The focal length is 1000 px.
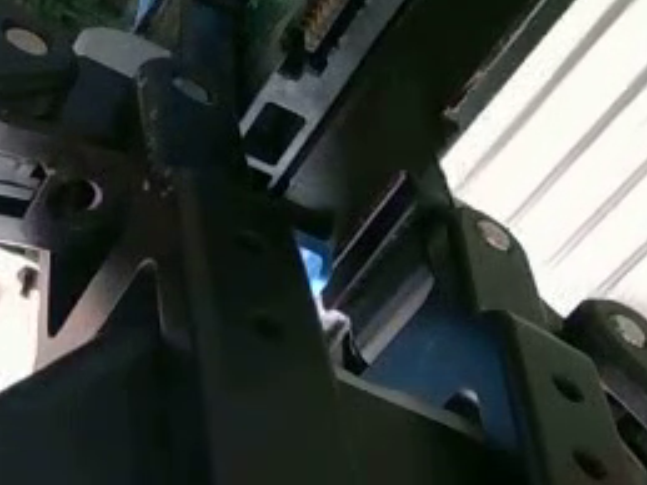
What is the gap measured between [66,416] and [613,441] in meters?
0.050

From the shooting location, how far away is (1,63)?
0.325ft

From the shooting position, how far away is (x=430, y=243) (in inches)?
5.06

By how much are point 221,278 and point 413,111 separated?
5.9 centimetres

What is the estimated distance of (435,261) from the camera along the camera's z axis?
0.125 meters

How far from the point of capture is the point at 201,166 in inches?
3.94

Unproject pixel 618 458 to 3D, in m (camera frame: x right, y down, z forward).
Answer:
(0.026, 0.019, 0.093)

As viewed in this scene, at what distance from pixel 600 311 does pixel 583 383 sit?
27 millimetres

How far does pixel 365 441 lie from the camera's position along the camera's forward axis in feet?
0.285

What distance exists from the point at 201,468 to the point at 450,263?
6.0 centimetres

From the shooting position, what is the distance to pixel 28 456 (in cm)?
7.0

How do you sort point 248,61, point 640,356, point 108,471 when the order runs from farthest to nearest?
point 248,61 > point 640,356 > point 108,471

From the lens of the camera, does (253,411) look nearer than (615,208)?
Yes

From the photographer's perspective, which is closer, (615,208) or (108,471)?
(108,471)

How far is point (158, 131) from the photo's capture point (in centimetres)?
10.5

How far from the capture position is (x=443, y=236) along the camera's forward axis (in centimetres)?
12.8

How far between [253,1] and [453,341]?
0.069 m

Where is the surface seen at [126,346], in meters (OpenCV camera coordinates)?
(-0.017, 0.009, 0.083)

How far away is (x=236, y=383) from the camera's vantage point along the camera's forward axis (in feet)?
0.248

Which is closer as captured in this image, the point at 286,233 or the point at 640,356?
the point at 286,233

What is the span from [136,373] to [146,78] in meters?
0.046

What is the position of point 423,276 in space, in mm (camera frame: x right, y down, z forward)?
(12, 4, 125)

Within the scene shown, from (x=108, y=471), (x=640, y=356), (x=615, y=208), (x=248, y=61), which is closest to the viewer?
(x=108, y=471)
